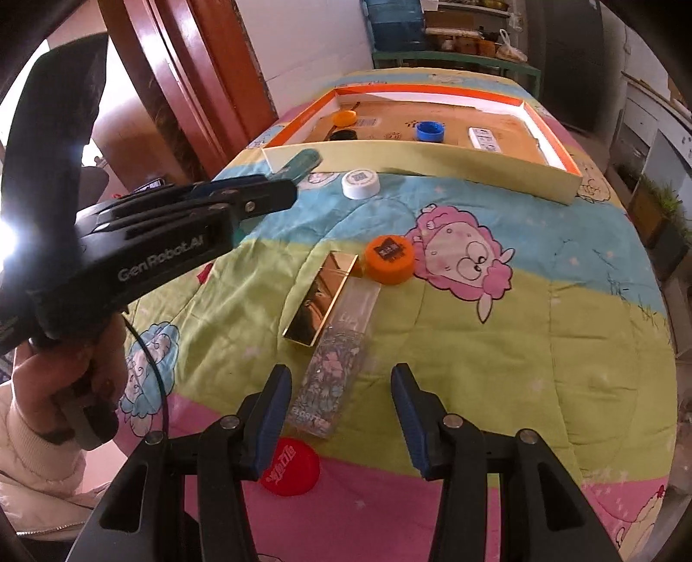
<question>Can you tell if the point at (333,495) is closer to the camera than the point at (231,438)? Format: JSON</question>
<answer>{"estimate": false}</answer>
<question>Find the distance between the point at (285,348) and the camera. I need it in millimeters. Format: JSON</question>
<answer>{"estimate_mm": 147}</answer>
<question>camera distance: the point at (480,345) less than the point at (498,148)? Format: JSON</question>
<answer>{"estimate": true}</answer>
<question>Say the depth of the point at (421,387). I need it in millimeters. Format: JSON</question>
<answer>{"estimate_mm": 120}</answer>
<question>What's the as-the-crow-flies distance from the point at (498,148) to the point at (333,495) (millimeters)? Format: JSON</question>
<answer>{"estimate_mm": 300}</answer>
<question>Depth of the point at (321,525) from the viewer (millimeters)? Format: JSON</question>
<answer>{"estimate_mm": 92}</answer>
<question>How far is the point at (231,438) from the point at (480,345) (millimeters)? Format: JSON</question>
<answer>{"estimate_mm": 121}</answer>
